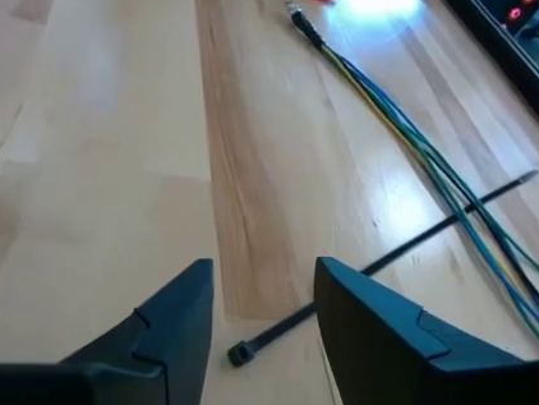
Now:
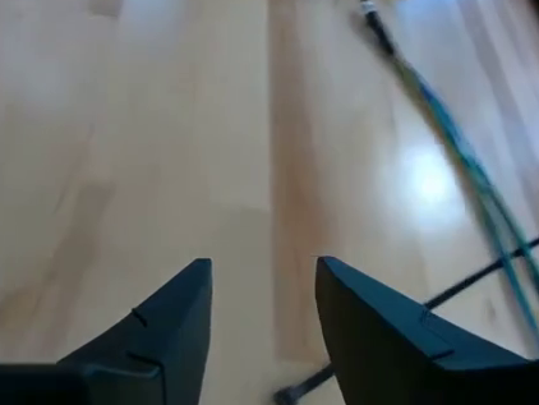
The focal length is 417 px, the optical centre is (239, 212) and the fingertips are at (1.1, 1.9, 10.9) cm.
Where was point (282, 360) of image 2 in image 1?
[234, 318]
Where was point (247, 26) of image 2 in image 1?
[175, 24]
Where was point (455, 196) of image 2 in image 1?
[398, 161]
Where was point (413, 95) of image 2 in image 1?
[345, 80]
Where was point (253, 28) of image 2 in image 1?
[181, 26]
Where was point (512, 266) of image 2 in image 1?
[468, 219]
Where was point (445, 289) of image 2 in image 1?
[402, 242]
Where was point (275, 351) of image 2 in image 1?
[225, 310]
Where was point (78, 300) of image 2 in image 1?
[1, 271]
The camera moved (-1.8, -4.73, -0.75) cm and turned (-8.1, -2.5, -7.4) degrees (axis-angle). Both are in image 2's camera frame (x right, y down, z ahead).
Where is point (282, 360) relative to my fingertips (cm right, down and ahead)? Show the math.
In image 1: (234, 318)
Lens distortion: small
Corrected for the turn = (234, 318) rotated by (8.1, 2.5, 7.4) degrees = (243, 257)
Disparity in y = 257 - 360 = -103 px
Pixels from centre = 257 - 212 = 45 px
Depth = (focal length * move down - pixels from centre * move ahead) / disparity = (417 * (-4.73) - 45 * (-0.75)) / (-103) = (-1972.41 - (-33.75)) / (-103) = -1938.66 / (-103) = 18.8 cm
Right of the camera = (x - centre x) * depth / focal length = (282 - 239) * 18.8 / 417 = 1.9 cm
Down from the camera = (y - centre y) * depth / focal length = (360 - 212) * 18.8 / 417 = 6.7 cm
Offset = (right, down, depth) - fingertips = (1.9, 6.7, 18.8) - (1.1, 1.9, 10.9) = (0.8, 4.8, 7.9) cm
If I closed now, would that point be between the fingertips? no
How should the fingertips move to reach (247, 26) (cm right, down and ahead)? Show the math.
In image 1: (175, 24)
Lens distortion: small
Corrected for the turn = (175, 24) rotated by (8.1, 2.5, 7.4) degrees = (220, -57)
Disparity in y = -57 - 26 = -83 px
Pixels from centre = -57 - 212 = -269 px
Depth = (focal length * move down - pixels from centre * move ahead) / disparity = (417 * (-4.73) - (-269) * (-0.75)) / (-83) = (-1972.41 - 201.75) / (-83) = -2174.16 / (-83) = 26.2 cm
Right of the camera = (x - centre x) * depth / focal length = (247 - 239) * 26.2 / 417 = 0.5 cm
Down from the camera = (y - centre y) * depth / focal length = (26 - 212) * 26.2 / 417 = -11.7 cm
Offset = (right, down, depth) - fingertips = (0.5, -11.7, 26.2) - (1.1, 1.9, 10.9) = (-0.6, -13.6, 15.3) cm
If I closed now, would that point be between the fingertips? no
